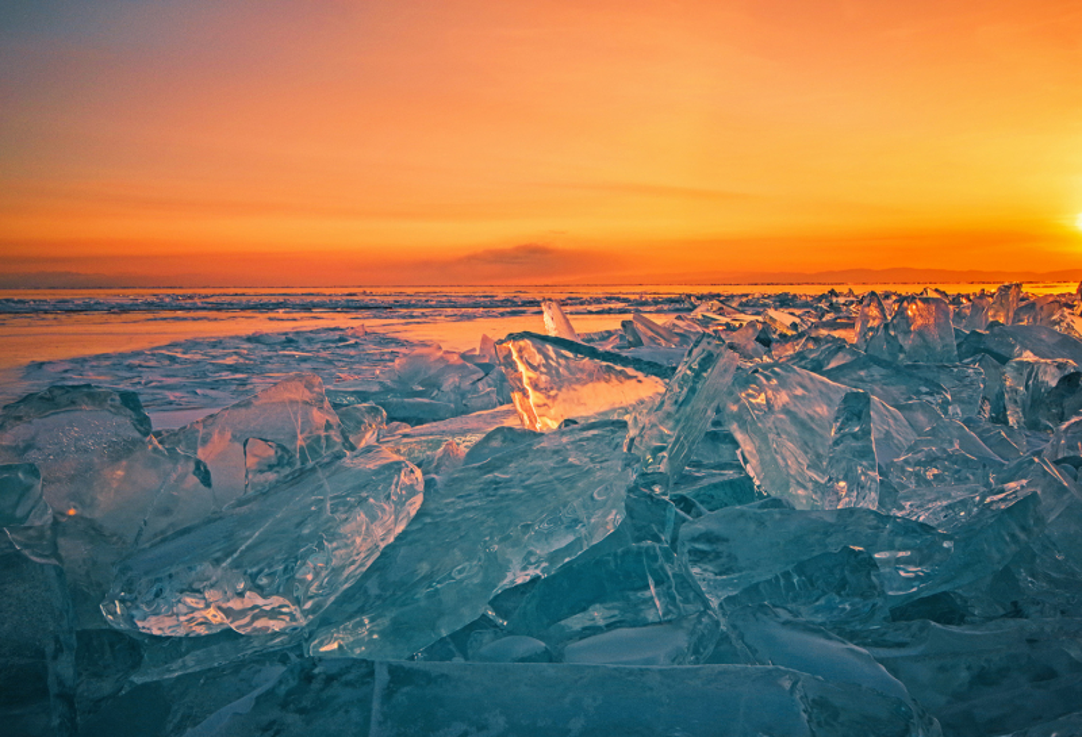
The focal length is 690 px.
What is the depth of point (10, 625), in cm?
89.5
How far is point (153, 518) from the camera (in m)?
1.224
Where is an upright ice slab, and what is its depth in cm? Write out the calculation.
Pixel: (483, 540)
Endpoints: (313, 653), (626, 429)
Size in the image = sqrt((626 - 313)**2 + (653 - 429)**2) = 385 px
True size ~ 62.0 cm
Depth = focal length * true size / size in the image = 690 * 62.0 / 385 = 111.1 cm
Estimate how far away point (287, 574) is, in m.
0.949
